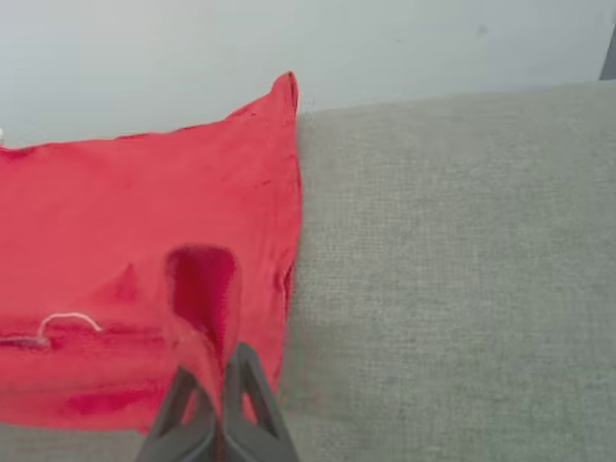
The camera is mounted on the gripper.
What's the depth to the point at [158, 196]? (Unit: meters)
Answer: ~0.301 m.
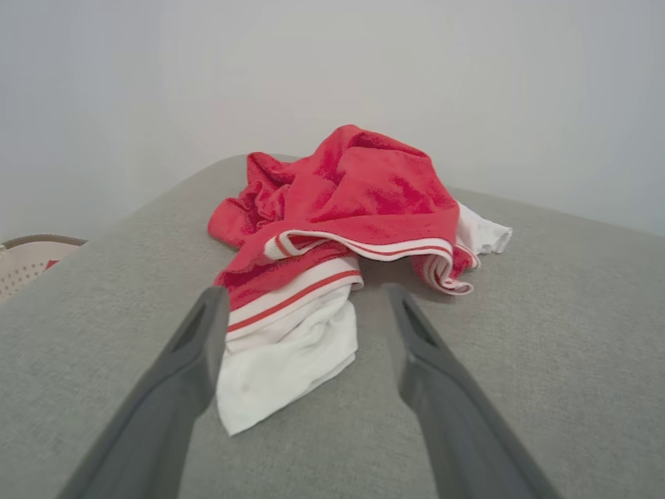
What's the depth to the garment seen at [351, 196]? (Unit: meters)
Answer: ~0.269 m.
